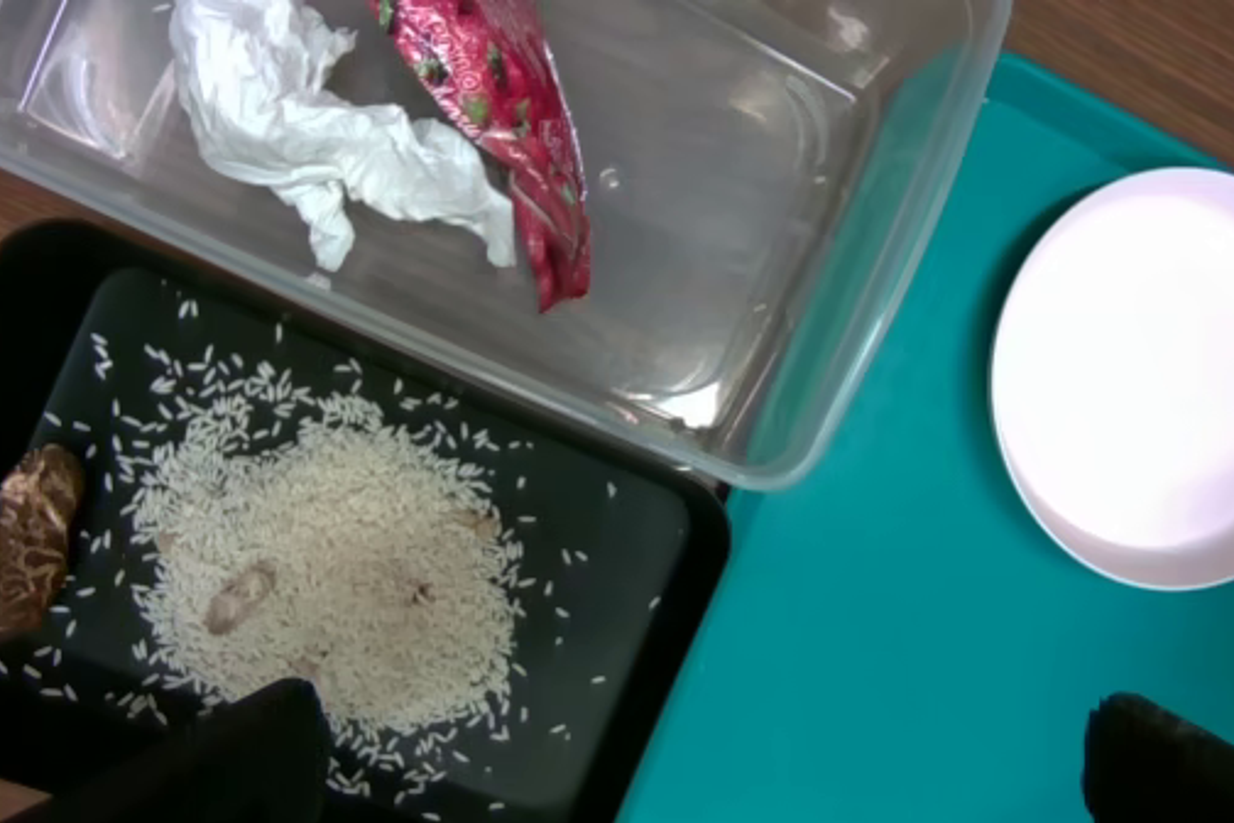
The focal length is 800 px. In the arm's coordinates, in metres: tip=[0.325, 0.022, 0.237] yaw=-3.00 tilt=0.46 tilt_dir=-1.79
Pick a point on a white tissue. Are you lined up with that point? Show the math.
White tissue: pixel (307, 145)
Spot straight below the gripper: (610, 505)
Gap right in the picture ≈ -0.107 m
Gap up in the picture ≈ 0.128 m
Picture right, in the arm's axes = (cos(yaw), sin(yaw)) = (cos(-3.00), sin(-3.00)) = (-0.990, -0.141)
Picture up, in the arm's axes = (-sin(yaw), cos(yaw)) = (0.141, -0.990)
Move = gap right · picture right + gap up · picture up = -0.107 · (-0.990, -0.141) + 0.128 · (0.141, -0.990) = (0.124, -0.112) m
Goal = tip + move = (0.325, 0.022) + (0.124, -0.112) = (0.449, -0.090) m
Distance to move = √(0.124² + (-0.112)²) = 0.167 m
Lined up (within 0.02 m)? 0.167 ≥ 0.02, so no
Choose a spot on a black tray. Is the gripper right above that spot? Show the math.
Black tray: pixel (74, 285)
Spot straight below the gripper: (610, 505)
Gap right in the picture ≈ -0.199 m
Gap up in the picture ≈ 0.084 m
Picture right, in the arm's axes = (cos(yaw), sin(yaw)) = (cos(-3.00), sin(-3.00)) = (-0.990, -0.141)
Picture up, in the arm's axes = (-sin(yaw), cos(yaw)) = (0.141, -0.990)
Move = gap right · picture right + gap up · picture up = -0.199 · (-0.990, -0.141) + 0.084 · (0.141, -0.990) = (0.209, -0.055) m
Goal = tip + move = (0.325, 0.022) + (0.209, -0.055) = (0.534, -0.033) m
Distance to move = √(0.209² + (-0.055)²) = 0.216 m
Lined up (within 0.02 m)? 0.216 ≥ 0.02, so no
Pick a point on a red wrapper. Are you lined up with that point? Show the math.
Red wrapper: pixel (471, 40)
Spot straight below the gripper: (610, 505)
Gap right in the picture ≈ -0.054 m
Gap up in the picture ≈ 0.170 m
Picture right, in the arm's axes = (cos(yaw), sin(yaw)) = (cos(-3.00), sin(-3.00)) = (-0.990, -0.141)
Picture up, in the arm's axes = (-sin(yaw), cos(yaw)) = (0.141, -0.990)
Move = gap right · picture right + gap up · picture up = -0.054 · (-0.990, -0.141) + 0.170 · (0.141, -0.990) = (0.077, -0.161) m
Goal = tip + move = (0.325, 0.022) + (0.077, -0.161) = (0.402, -0.139) m
Distance to move = √(0.077² + (-0.161)²) = 0.178 m
Lined up (within 0.02 m)? 0.178 ≥ 0.02, so no
